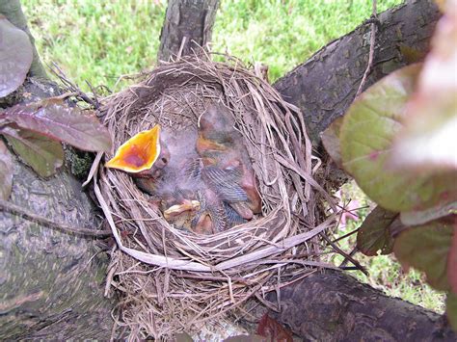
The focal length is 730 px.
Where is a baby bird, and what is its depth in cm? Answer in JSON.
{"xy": [227, 162], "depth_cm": 48.4}
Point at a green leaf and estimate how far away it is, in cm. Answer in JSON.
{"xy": [63, 124], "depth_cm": 33.8}
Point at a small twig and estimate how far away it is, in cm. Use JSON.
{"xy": [72, 86], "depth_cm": 41.5}
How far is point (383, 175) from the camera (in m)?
0.265
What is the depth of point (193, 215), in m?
0.476
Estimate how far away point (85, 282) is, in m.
0.381
